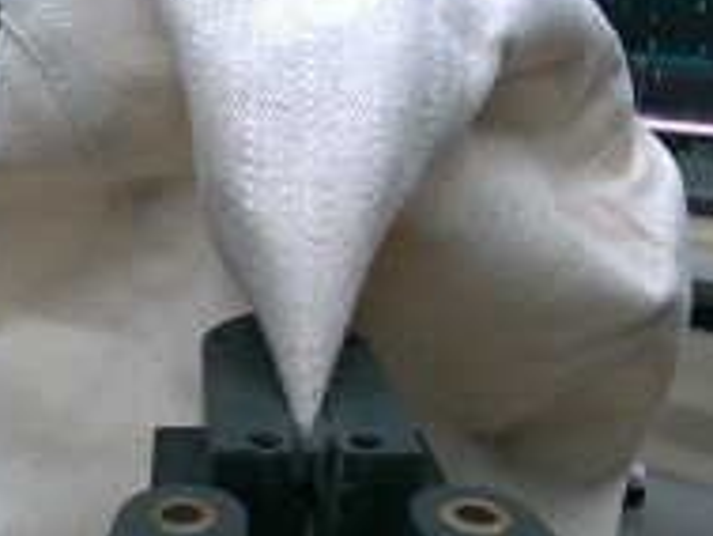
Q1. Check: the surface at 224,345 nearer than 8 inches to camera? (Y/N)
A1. Y.

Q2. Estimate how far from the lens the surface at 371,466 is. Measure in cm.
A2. 8.0 centimeters.

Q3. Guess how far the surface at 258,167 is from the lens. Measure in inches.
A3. 3.8 inches.

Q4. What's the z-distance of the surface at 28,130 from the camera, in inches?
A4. 5.1 inches.

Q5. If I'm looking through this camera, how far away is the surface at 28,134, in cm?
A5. 13.1 centimeters.

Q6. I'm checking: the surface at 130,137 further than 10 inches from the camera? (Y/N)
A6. N.

